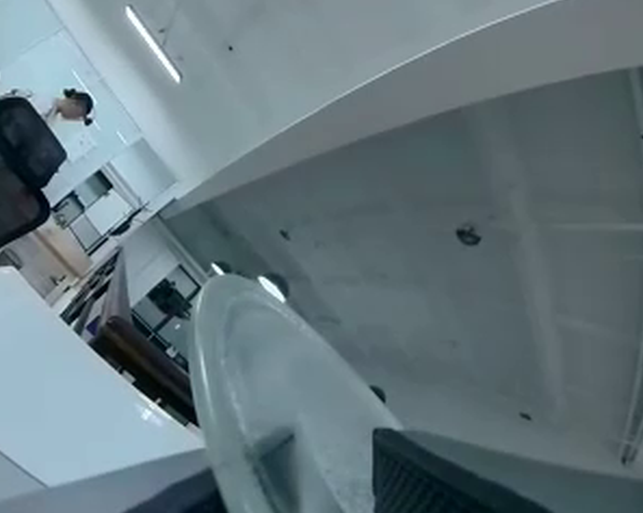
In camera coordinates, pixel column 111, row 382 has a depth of 32 centimetres.
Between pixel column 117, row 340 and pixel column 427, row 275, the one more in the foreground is pixel column 117, row 340.
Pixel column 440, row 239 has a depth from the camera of 256 centimetres.
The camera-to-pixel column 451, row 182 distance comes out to 218 centimetres.
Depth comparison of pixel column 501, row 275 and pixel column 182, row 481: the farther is pixel column 501, row 275.
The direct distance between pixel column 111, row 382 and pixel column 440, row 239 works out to 256 centimetres.
